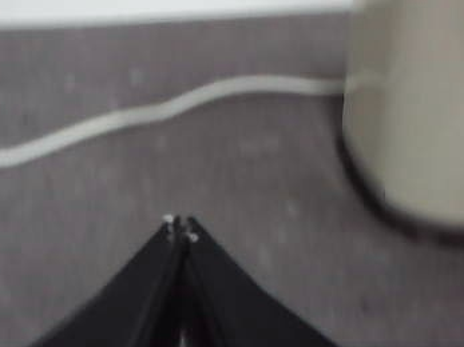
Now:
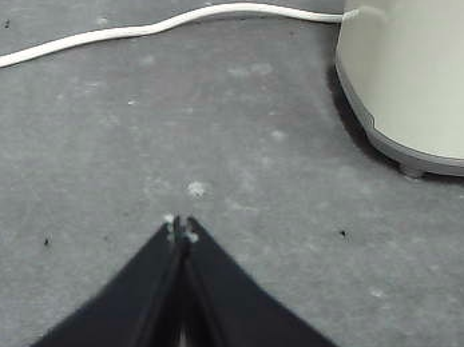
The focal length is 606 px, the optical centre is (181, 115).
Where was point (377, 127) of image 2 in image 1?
[388, 192]
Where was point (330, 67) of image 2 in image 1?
[338, 136]
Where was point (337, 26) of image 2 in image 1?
[341, 98]
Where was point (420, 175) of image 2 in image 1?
[436, 240]
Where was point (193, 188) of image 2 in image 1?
hidden
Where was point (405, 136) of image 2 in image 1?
[416, 202]
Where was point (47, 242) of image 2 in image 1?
hidden
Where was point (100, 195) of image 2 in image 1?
hidden
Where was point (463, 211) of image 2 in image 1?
out of view
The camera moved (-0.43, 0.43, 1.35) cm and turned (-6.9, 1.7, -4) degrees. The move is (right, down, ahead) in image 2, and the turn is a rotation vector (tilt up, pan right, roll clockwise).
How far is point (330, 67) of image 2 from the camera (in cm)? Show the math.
Match in image 1: (338, 136)
Lens distortion: small
Corrected for the turn = (338, 136) rotated by (6.9, -1.7, 4) degrees = (320, 73)
Shift in x = 320 − 330 = -10 px
Pixels from centre = 320 − 181 = 139 px
Depth = (focal length × move right − pixels from centre × move ahead) ÷ shift = (606 × (-0.43) − 139 × 1.35) ÷ (-10) = (-260.58 − 187.65) ÷ (-10) = -448.23 ÷ (-10) = 44.8 cm
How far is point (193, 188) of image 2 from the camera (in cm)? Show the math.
Match in image 1: hidden, so can't triangulate
Depth ≈ 32.8 cm
